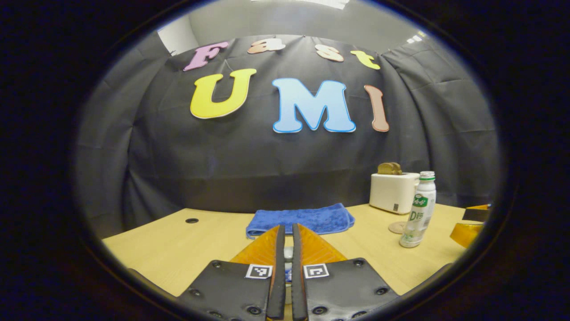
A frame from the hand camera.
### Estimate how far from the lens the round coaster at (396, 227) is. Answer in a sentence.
Relative to the camera, the round coaster at (396, 227) sits at a depth of 30.3 cm.

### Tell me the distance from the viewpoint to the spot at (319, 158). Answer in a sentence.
The distance between the lens and the spot at (319, 158) is 59.1 cm.

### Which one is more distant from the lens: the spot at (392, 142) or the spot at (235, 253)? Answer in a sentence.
When the spot at (392, 142) and the spot at (235, 253) are compared by camera distance, the farther is the spot at (392, 142).

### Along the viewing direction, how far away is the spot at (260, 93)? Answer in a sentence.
The camera is separated from the spot at (260, 93) by 59.3 cm.

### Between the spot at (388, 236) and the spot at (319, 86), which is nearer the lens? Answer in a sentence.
Comparing how far the spot at (319, 86) and the spot at (388, 236) are from the camera, the nearer is the spot at (388, 236).

